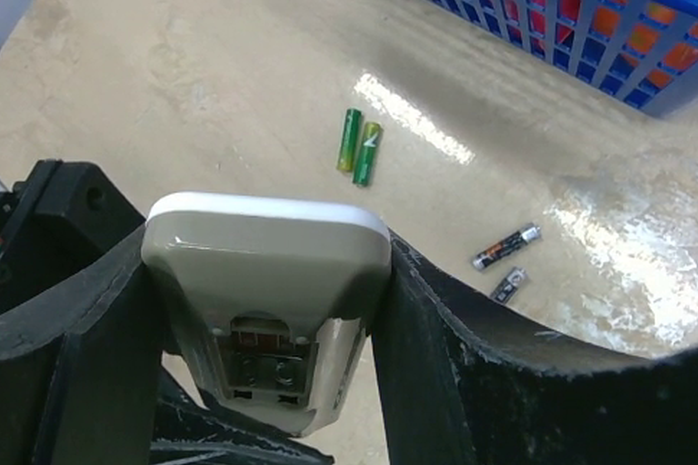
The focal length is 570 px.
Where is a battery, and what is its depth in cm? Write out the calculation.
Pixel: (530, 231)
Edges: (474, 267), (539, 227)
Size in pixels = √((539 - 474)² + (267 - 227)²) = 76 px
Real size ≈ 4.4 cm
Depth = focal length × real size / size in pixels = 570 × 4.4 / 76 = 33.0 cm
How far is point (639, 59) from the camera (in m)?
0.247
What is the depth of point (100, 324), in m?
0.086
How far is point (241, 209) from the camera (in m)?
0.108
